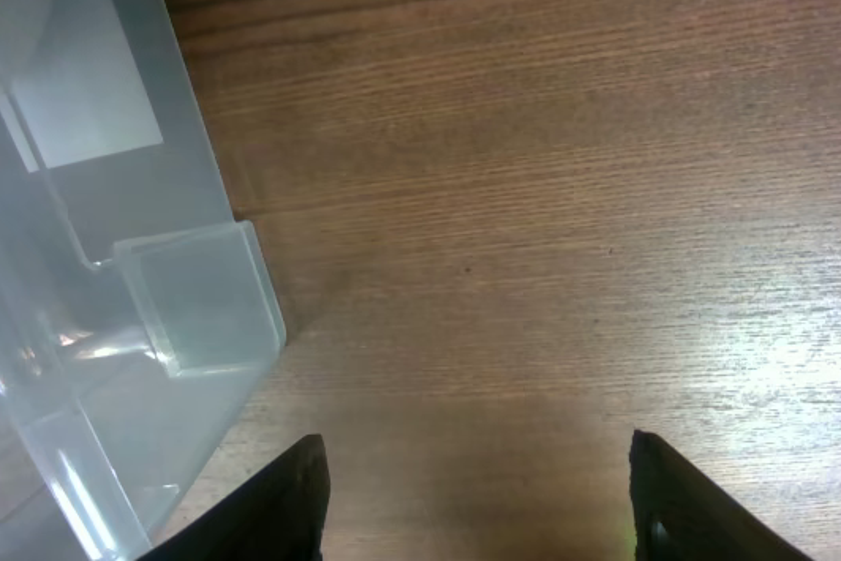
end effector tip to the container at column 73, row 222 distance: 250 mm
